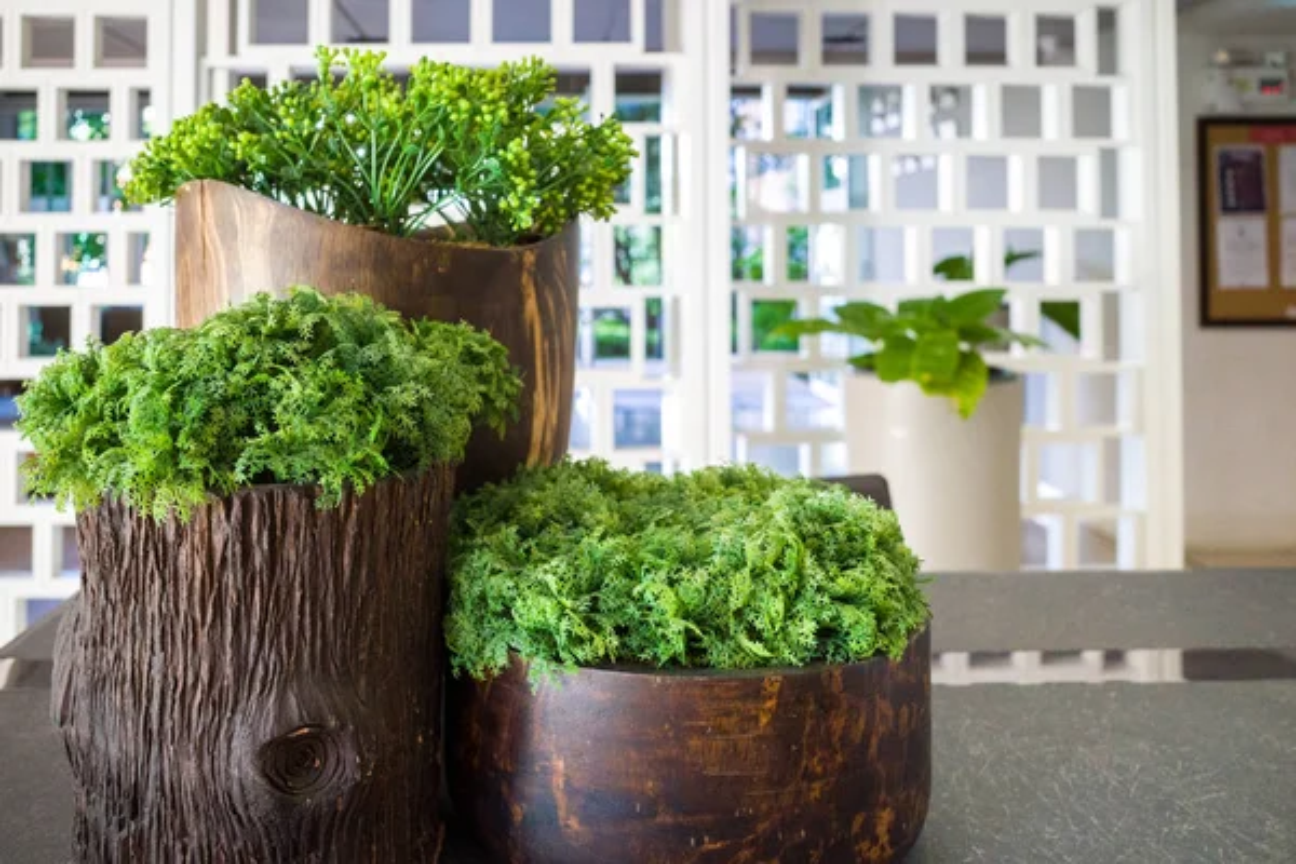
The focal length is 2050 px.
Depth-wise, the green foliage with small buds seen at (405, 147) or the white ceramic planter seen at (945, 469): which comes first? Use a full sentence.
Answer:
Of the green foliage with small buds seen at (405, 147) and the white ceramic planter seen at (945, 469), the shallower in depth is the green foliage with small buds.
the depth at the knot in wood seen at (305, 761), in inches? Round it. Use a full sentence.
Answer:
The knot in wood seen at (305, 761) is at a depth of 39 in.
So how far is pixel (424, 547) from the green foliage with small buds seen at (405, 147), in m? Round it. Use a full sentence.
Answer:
The segment joining pixel (424, 547) and the green foliage with small buds seen at (405, 147) has a length of 0.25 m.
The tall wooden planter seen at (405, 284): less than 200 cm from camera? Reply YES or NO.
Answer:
YES
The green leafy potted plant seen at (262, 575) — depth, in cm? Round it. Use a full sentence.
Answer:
The green leafy potted plant seen at (262, 575) sits 96 cm from the camera.
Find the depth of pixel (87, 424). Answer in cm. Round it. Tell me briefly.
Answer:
The depth of pixel (87, 424) is 95 cm.
